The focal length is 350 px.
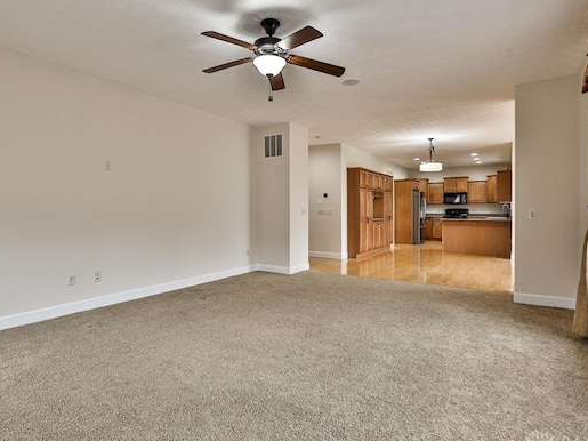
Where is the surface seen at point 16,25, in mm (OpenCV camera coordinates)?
(-2392, -1677, 2974)

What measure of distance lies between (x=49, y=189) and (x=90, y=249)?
81cm

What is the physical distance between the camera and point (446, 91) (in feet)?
15.6

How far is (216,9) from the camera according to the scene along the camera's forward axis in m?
2.76

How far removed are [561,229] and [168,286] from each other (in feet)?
16.6

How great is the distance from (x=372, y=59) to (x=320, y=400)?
3.23 metres

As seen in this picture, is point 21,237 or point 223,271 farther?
point 223,271

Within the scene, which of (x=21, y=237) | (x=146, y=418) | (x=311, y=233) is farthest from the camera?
(x=311, y=233)

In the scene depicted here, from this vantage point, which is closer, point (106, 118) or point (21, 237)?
point (21, 237)

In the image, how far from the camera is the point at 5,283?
341 cm

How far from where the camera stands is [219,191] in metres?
5.90

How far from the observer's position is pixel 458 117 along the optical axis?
6.02m

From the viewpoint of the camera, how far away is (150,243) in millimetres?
4789

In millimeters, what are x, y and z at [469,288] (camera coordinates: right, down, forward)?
(2555, 989, 5252)

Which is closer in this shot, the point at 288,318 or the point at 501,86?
the point at 288,318

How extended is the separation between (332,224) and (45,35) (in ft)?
20.8

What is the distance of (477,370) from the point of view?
8.54 feet

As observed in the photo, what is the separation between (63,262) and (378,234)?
288 inches

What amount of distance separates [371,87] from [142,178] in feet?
10.6

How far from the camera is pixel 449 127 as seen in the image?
675 centimetres

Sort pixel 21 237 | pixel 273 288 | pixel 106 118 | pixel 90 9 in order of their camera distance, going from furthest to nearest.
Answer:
pixel 273 288
pixel 106 118
pixel 21 237
pixel 90 9

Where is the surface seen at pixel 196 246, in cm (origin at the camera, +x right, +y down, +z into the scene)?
(-152, 40, 549)

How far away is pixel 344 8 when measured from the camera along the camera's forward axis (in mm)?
2768
